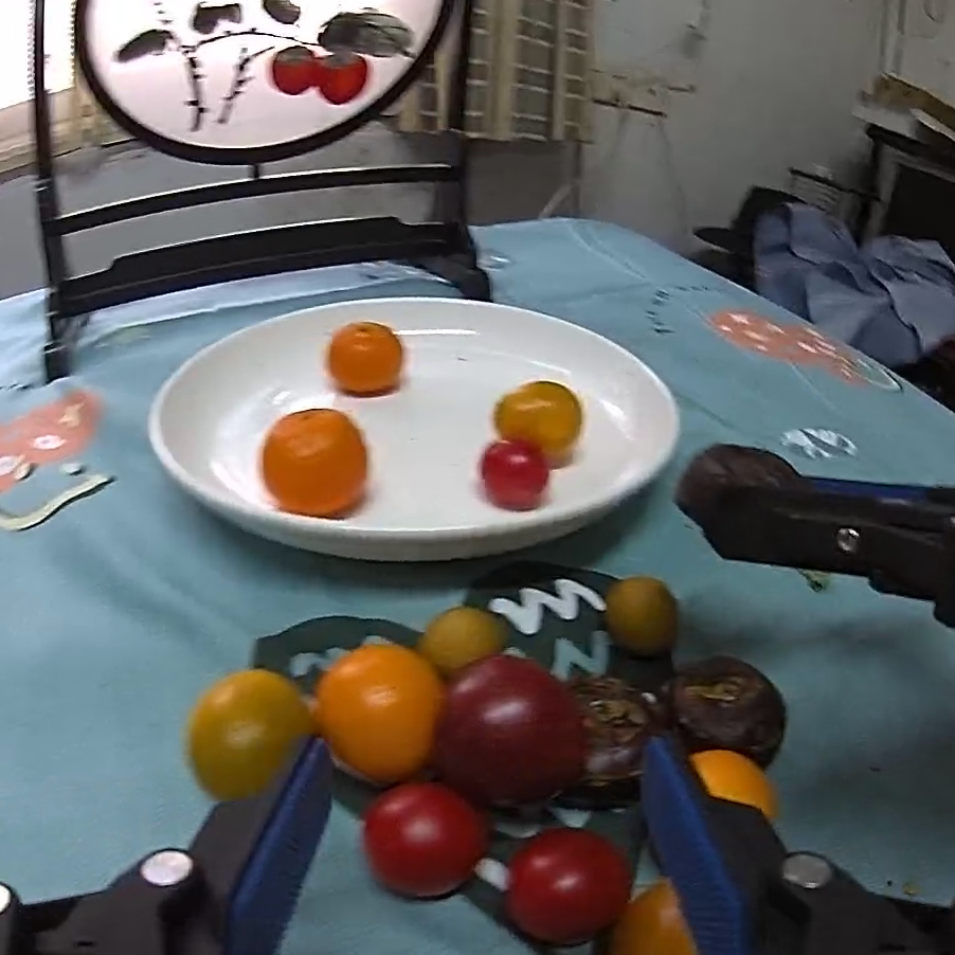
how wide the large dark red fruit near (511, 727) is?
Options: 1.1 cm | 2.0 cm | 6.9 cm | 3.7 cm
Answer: 3.7 cm
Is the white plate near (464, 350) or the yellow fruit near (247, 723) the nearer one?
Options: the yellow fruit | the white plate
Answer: the yellow fruit
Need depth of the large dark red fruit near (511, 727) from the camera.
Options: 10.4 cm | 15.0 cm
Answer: 15.0 cm
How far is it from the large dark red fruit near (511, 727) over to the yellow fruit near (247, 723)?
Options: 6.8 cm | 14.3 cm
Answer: 6.8 cm
